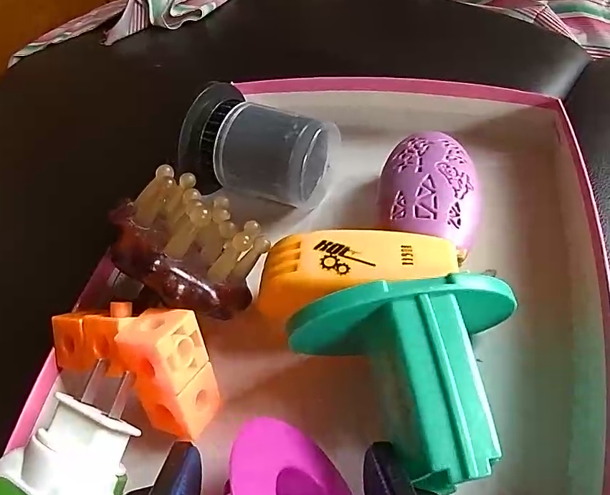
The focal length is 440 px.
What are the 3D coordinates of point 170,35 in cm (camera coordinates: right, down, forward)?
(-15.0, -25.8, 46.3)

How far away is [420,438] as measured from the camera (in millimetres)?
99

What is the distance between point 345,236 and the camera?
151mm

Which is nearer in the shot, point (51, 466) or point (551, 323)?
point (51, 466)

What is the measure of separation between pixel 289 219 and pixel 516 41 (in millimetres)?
287

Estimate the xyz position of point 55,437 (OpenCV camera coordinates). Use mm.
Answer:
(-74, 53, 106)

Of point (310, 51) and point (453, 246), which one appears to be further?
point (310, 51)

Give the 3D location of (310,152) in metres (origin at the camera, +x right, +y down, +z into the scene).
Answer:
(0.002, -0.040, 0.184)

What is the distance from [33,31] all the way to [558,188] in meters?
1.025

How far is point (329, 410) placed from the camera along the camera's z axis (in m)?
0.142

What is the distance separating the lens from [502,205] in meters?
0.190

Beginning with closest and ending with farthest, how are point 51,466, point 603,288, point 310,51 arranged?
point 51,466 → point 603,288 → point 310,51

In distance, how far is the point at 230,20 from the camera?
0.450 meters

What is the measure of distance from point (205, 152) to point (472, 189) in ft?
0.378

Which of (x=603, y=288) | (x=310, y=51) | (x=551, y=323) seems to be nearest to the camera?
(x=603, y=288)

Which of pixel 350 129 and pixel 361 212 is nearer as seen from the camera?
pixel 361 212

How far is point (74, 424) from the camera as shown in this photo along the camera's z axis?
110 millimetres

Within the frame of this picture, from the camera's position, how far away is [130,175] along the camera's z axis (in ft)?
0.906

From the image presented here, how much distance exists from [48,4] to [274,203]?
946mm

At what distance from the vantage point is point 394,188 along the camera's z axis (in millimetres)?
172

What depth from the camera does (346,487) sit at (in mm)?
111

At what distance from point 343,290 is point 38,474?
0.342 feet

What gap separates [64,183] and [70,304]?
0.129 meters
